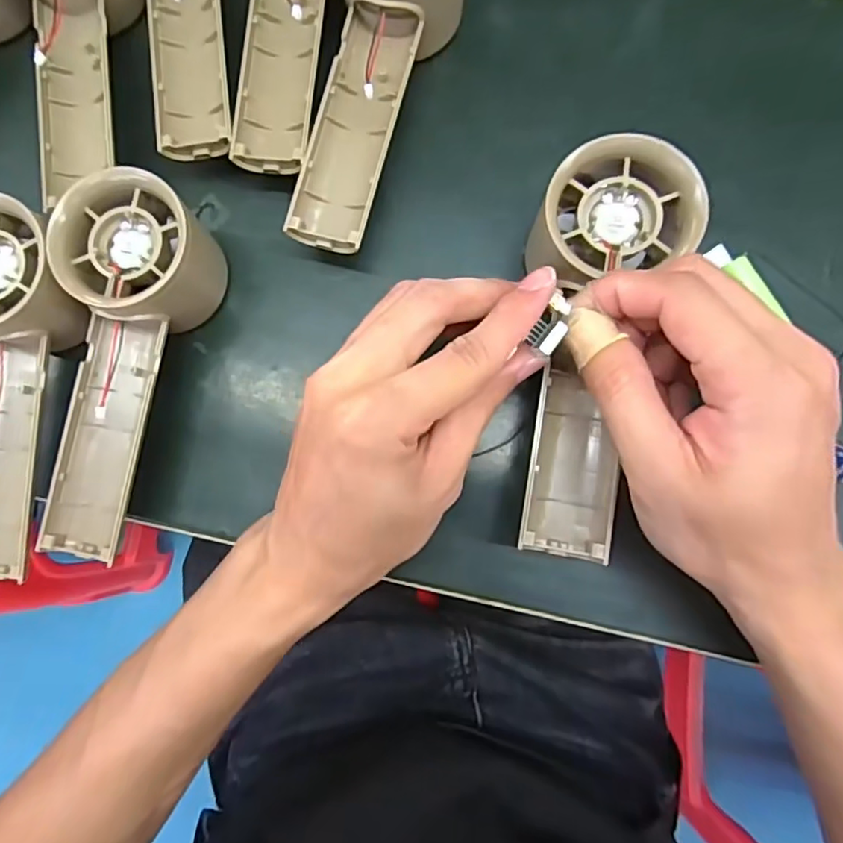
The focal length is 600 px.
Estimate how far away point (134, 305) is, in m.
0.229
